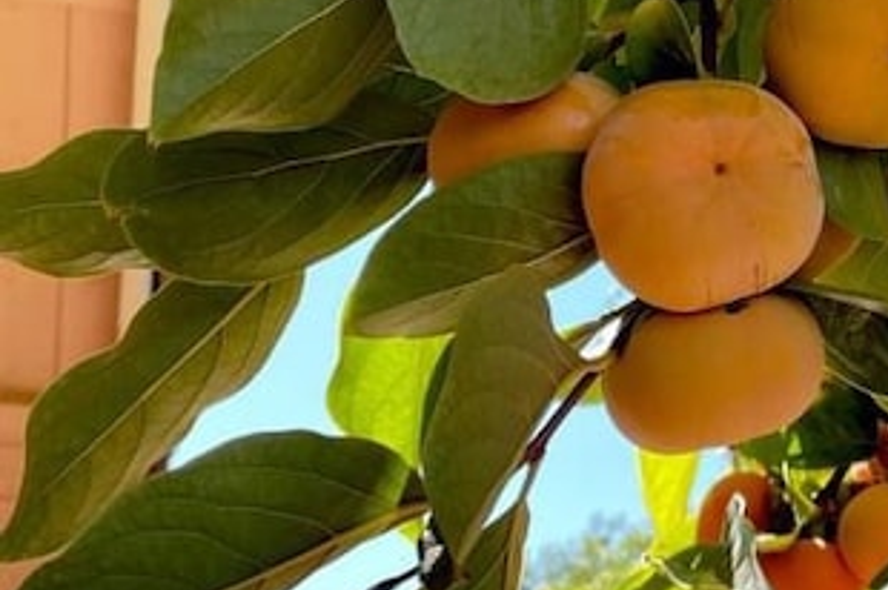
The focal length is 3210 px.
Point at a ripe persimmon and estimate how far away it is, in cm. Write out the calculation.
Pixel: (703, 193)
Edge pixels: (585, 199), (820, 187)
Span in the image = sqrt((820 - 585)^2 + (199 - 187)^2) = 235 px
Physical span: about 7.0 cm
Depth = focal length * physical span / span in the image = 3210 * 7.0 / 235 = 95.6 cm
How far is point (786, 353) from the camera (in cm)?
97.2
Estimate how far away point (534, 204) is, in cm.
97.6
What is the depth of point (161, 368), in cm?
115.0
